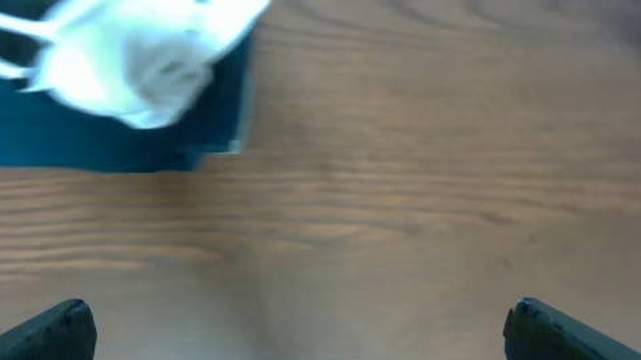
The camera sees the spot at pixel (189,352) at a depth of 34 centimetres.
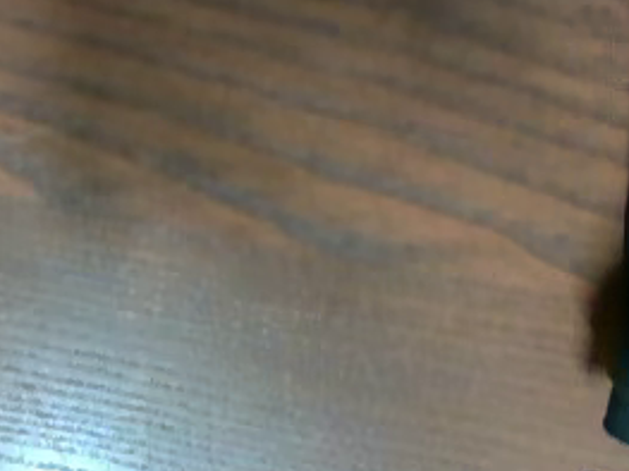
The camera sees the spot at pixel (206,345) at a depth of 22 centimetres.
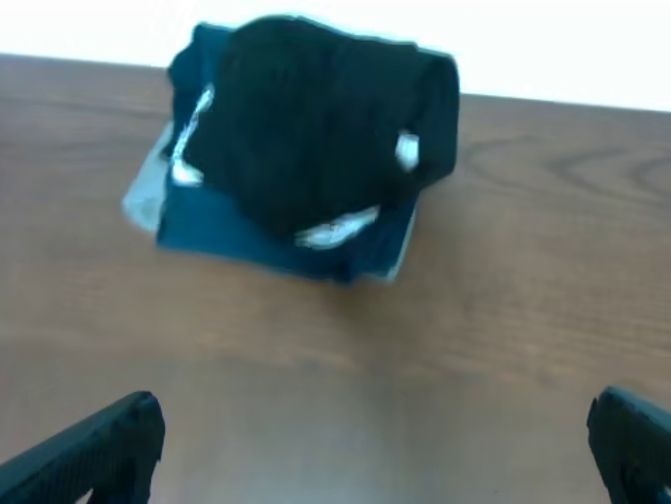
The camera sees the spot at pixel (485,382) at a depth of 41 centimetres.
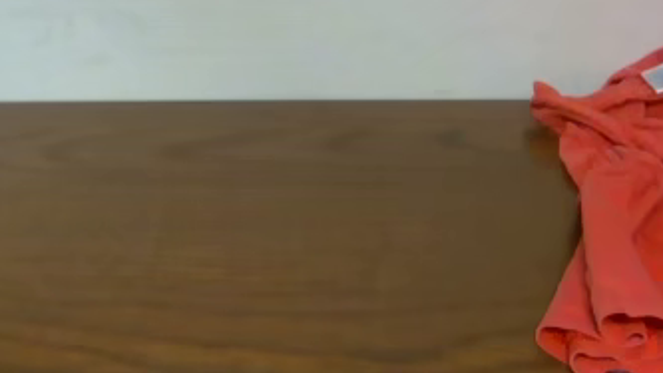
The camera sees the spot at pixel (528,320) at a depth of 36 centimetres.
